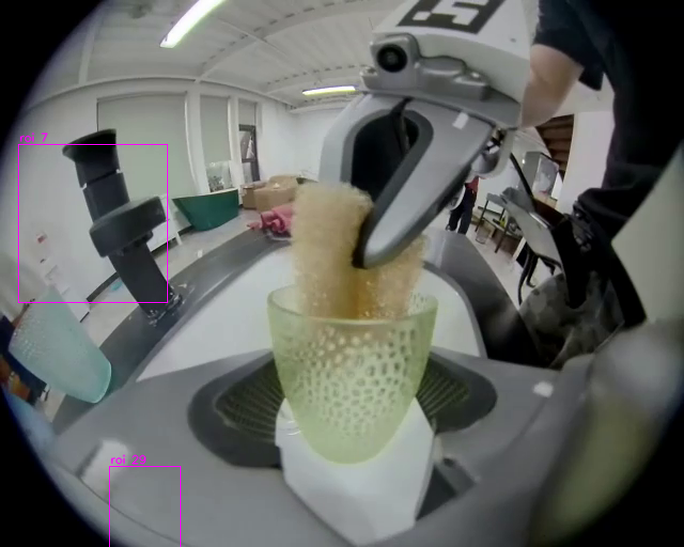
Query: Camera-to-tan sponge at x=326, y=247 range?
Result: ~6.5 centimeters
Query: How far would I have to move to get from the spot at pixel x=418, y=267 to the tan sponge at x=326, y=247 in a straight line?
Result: ~6.1 centimeters
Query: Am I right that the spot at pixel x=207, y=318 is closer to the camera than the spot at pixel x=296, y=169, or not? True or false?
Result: True
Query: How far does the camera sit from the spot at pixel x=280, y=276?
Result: ~21.7 centimeters
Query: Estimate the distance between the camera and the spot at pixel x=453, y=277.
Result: ~21.5 centimeters
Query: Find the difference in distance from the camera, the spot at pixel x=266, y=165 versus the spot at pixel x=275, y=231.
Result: ~321.0 centimeters
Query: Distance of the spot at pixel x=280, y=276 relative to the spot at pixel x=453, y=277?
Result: ~25.5 centimeters
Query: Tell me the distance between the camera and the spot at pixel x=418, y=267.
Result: ~9.4 centimeters
